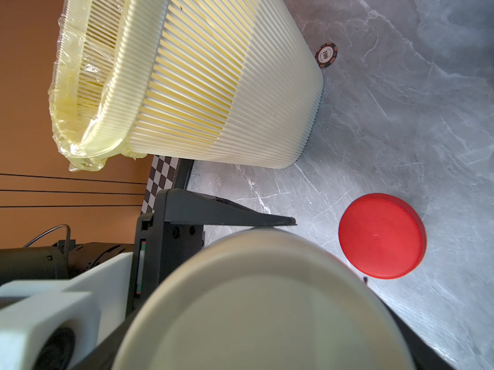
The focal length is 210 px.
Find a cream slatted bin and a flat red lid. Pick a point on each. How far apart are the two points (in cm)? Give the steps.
Cream slatted bin: at (229, 96), depth ≈ 20.5 cm
Flat red lid: at (382, 235), depth ≈ 17.8 cm
Difference in the image plane ≈ 18.1 cm
Depth difference = 20.5 - 17.8 = 2.7 cm
Straight-line distance = √(difference in the image plane² + depth difference²) = √(18.1² + 2.7²) = 18.3 cm
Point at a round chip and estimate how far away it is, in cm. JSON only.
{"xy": [325, 54], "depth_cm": 36.9}
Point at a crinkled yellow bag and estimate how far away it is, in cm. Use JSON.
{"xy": [69, 111], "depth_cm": 25.7}
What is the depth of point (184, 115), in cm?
17.7
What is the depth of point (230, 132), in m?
0.228
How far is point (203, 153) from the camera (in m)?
0.232
